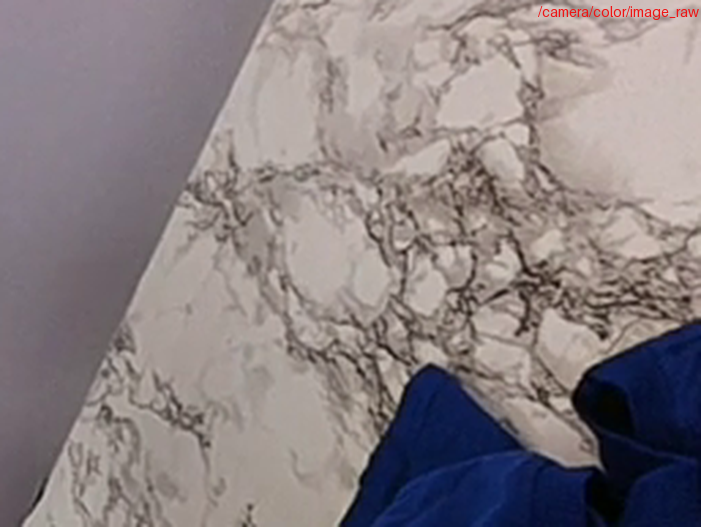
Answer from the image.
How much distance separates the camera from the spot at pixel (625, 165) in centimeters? 36.0
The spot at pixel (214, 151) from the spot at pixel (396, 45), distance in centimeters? 18.6
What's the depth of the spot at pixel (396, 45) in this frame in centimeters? 51.6
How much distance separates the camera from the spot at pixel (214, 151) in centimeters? 65.0
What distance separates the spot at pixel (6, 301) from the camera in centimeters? 69.6
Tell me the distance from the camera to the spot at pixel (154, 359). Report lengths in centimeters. 61.0
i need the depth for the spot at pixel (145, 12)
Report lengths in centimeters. 69.5
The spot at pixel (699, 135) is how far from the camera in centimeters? 33.7
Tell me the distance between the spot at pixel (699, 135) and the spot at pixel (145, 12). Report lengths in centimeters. 47.9
